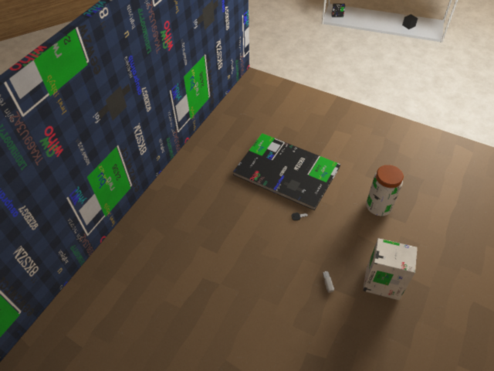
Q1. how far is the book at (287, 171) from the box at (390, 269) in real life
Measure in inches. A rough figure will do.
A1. About 16 inches, straight-line.

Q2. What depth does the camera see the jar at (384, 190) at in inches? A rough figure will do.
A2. Depth: 42 inches.

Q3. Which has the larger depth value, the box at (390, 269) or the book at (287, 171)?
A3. The farther one is the book.

